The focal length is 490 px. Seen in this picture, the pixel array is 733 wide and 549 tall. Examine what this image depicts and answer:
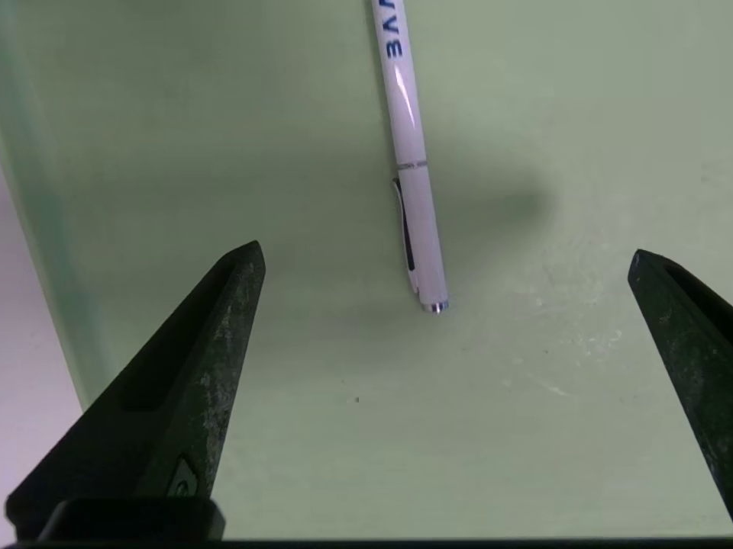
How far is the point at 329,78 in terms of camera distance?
0.486ft

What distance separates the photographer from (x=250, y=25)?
0.146 m

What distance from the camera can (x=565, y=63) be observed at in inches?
5.63

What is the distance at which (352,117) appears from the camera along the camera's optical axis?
5.92 inches

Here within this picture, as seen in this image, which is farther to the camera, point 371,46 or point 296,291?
point 296,291

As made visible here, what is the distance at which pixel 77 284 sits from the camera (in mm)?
169

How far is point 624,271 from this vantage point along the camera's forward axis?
15.8 centimetres

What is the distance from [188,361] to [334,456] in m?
0.111

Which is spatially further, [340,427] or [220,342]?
[340,427]

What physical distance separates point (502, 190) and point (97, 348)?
14.6cm

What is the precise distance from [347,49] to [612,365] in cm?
13.7

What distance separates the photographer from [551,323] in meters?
0.164

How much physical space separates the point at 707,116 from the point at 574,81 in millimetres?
44

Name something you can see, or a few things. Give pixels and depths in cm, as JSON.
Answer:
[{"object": "pen", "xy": [412, 175], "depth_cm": 14.7}]

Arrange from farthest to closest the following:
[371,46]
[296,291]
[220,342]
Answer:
[296,291] → [371,46] → [220,342]

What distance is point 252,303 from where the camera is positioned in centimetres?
11.9

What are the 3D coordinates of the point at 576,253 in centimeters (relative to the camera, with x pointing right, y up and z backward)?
(7.0, 0.7, -15.7)

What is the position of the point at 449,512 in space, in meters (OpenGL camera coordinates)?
(0.032, -0.091, -0.184)
